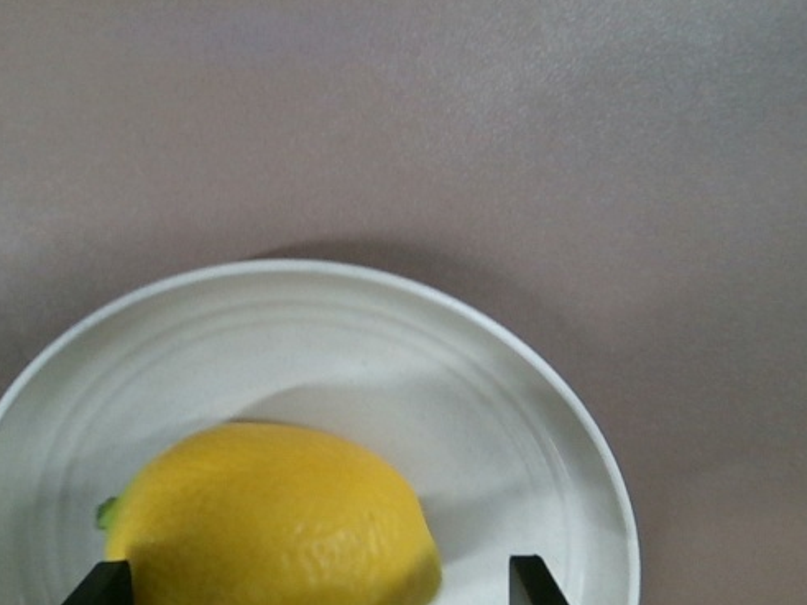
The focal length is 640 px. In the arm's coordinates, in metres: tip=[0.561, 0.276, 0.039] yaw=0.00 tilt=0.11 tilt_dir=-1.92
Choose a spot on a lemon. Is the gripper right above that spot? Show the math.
Lemon: at (272, 556)
Going straight down, the gripper lands at: (323, 566)
Error right in the image ≈ -0.008 m
Error up in the image ≈ 0.018 m
Image right, in the arm's axes = (cos(yaw), sin(yaw)) = (cos(0.00), sin(0.00)) = (1.000, 0.000)
Image up, in the arm's axes = (-sin(yaw), cos(yaw)) = (0.000, 1.000)
Move = error right * image right + error up * image up = -0.008 * (1.000, 0.000) + 0.018 * (0.000, 1.000) = (-0.008, 0.018) m
Target = tip + move = (0.561, 0.276) + (-0.008, 0.018) = (0.553, 0.294) m
Distance to move = sqrt((-0.008)^2 + 0.018^2) = 0.01970 m
Lined up (within 0.02 m)? 0.01970 < 0.02, so yes
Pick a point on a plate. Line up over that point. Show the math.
Plate: at (329, 308)
Going straight down, the gripper lands at: (323, 566)
Error right in the image ≈ 0.001 m
Error up in the image ≈ 0.062 m
Image right, in the arm's axes = (cos(yaw), sin(yaw)) = (cos(0.00), sin(0.00)) = (1.000, 0.000)
Image up, in the arm's axes = (-sin(yaw), cos(yaw)) = (0.000, 1.000)
Move = error right * image right + error up * image up = 0.001 * (1.000, 0.000) + 0.062 * (0.000, 1.000) = (0.001, 0.062) m
Target = tip + move = (0.561, 0.276) + (0.001, 0.062) = (0.562, 0.338) m
Distance to move = sqrt(0.001^2 + 0.062^2) = 0.062 m
Lined up to begin with (within 0.02 m)? 0.062 >= 0.02, so no
